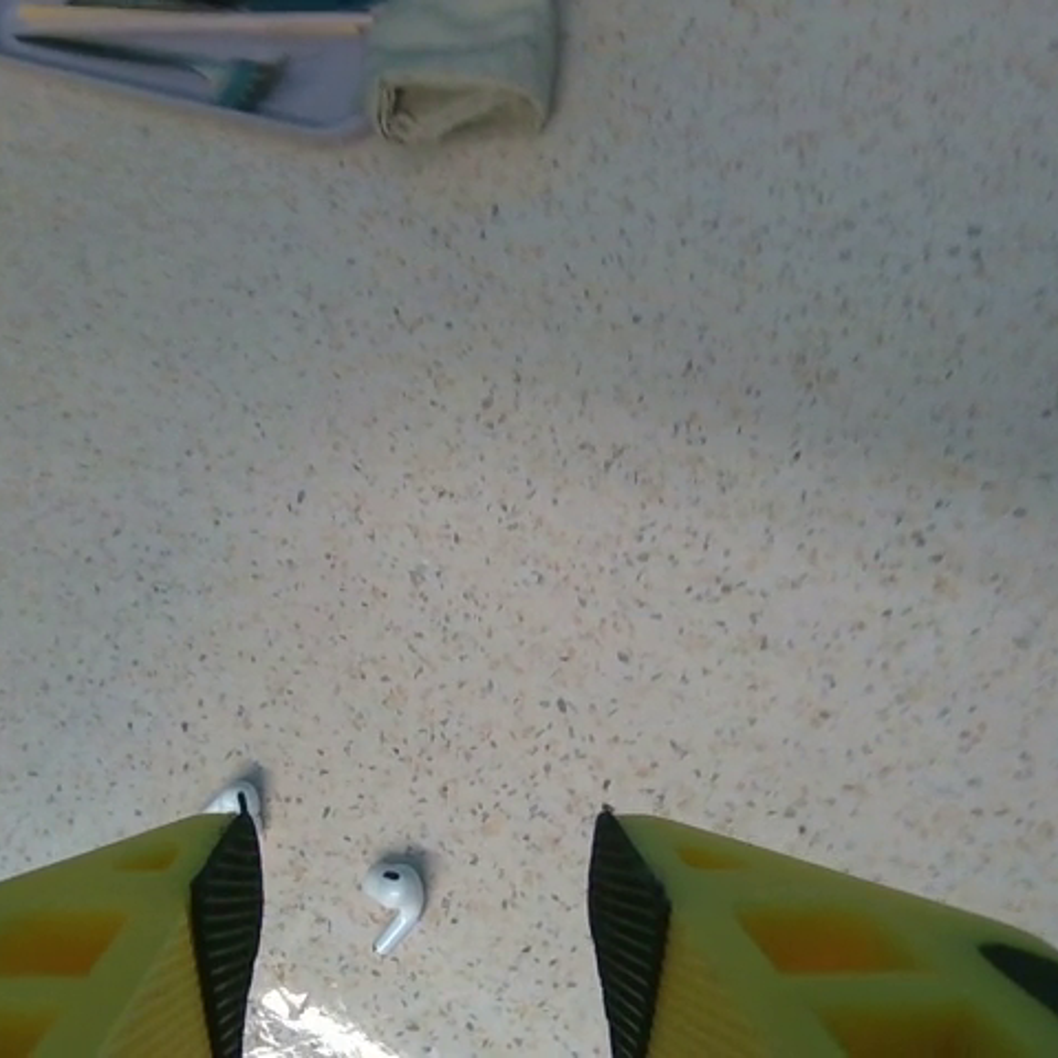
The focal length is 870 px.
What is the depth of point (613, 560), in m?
0.300
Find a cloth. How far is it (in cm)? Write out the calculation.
Location: (448, 65)
Edge pixels: (366, 71), (554, 71)
Span in pixels = 554 − 366 = 188 px
Real span ≈ 7.4 cm
Distance from the camera = focal length × real span / span in pixels = 870 × 7.4 / 188 = 34.2 cm
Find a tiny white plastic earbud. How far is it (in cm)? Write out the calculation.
Location: (391, 882)
Edge pixels: (387, 861), (403, 937)
Span in pixels = √((403 − 387)² + (937 − 861)²) = 78 px
Real span ≈ 2.7 cm
Distance from the camera = focal length × real span / span in pixels = 870 × 2.7 / 78 = 30.1 cm
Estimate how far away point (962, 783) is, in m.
0.246
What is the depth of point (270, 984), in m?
0.311
